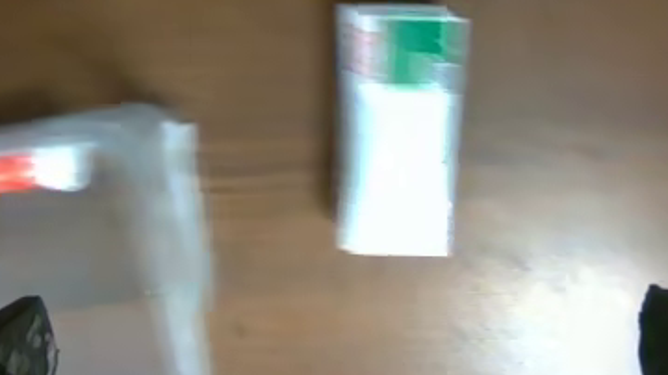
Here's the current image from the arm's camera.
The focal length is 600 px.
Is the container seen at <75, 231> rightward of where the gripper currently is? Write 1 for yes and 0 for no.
0
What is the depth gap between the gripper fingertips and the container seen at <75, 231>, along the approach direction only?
7.8 in
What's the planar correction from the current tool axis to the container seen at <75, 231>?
left: 5.4 in and down: 5.0 in
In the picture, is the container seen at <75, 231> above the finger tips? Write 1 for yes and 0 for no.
1
